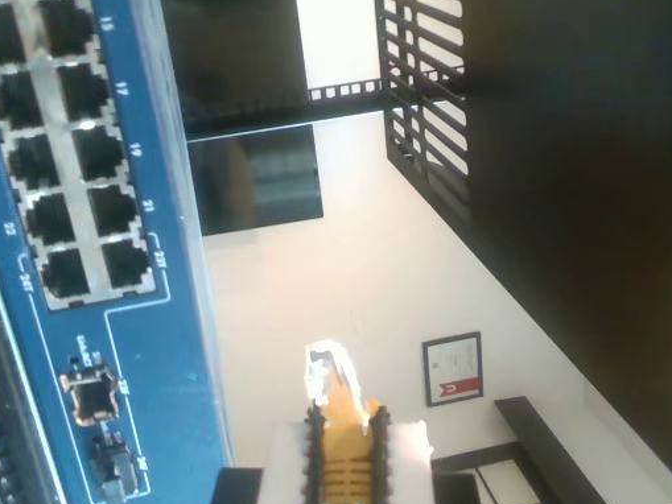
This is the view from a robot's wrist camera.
- Along the camera's optical axis, how much farther is the spot at pixel x=424, y=312 than the spot at pixel x=659, y=250? I need it in cm.
- 395.1 cm
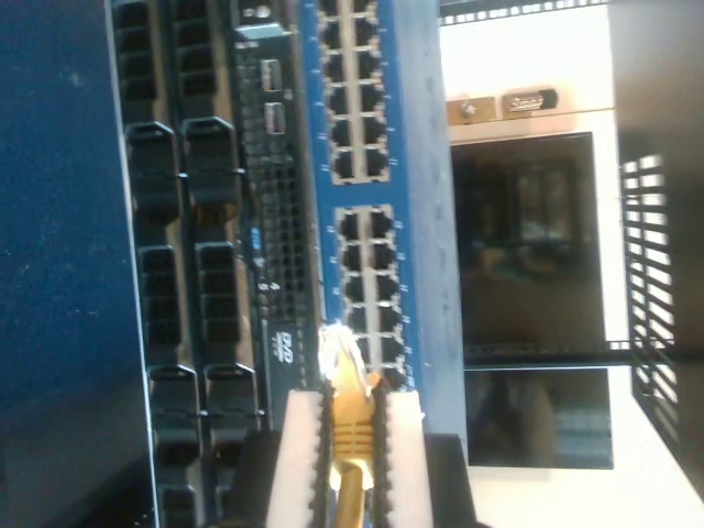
- Along the camera's optical axis, how much farther is the spot at pixel x=482, y=355 than the switch at x=380, y=220? I need it in cm.
- 72.6 cm
